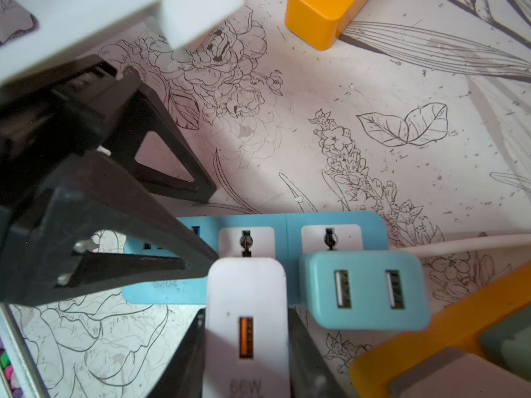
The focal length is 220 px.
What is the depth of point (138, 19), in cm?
6.9
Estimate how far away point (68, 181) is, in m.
0.06
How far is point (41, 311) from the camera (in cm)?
17.2
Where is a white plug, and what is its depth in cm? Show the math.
Position in the image: (246, 370)
Edges: (205, 327), (287, 327)
Apparent span = 287 - 205 = 82 px
Actual span: about 2.7 cm
Depth = focal length * actual span / apparent span = 220 * 2.7 / 82 = 7.2 cm
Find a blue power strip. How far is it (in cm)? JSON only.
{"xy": [184, 291], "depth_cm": 12.5}
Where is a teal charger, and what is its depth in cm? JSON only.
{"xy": [385, 301], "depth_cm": 7.9}
